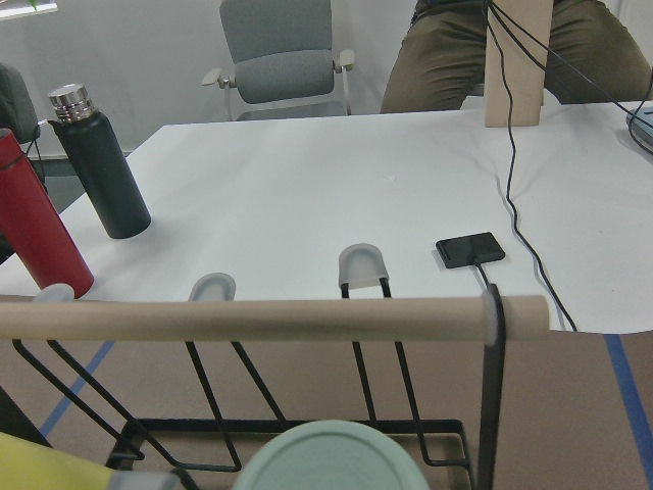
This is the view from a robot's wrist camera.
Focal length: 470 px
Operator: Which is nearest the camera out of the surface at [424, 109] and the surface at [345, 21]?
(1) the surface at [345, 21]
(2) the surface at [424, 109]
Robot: (2) the surface at [424, 109]
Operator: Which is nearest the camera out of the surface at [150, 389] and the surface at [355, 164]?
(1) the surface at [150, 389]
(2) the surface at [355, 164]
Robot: (1) the surface at [150, 389]
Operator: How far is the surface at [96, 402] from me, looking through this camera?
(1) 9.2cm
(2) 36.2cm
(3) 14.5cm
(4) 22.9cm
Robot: (2) 36.2cm
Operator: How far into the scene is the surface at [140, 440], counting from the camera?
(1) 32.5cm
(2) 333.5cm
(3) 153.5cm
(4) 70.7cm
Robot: (1) 32.5cm
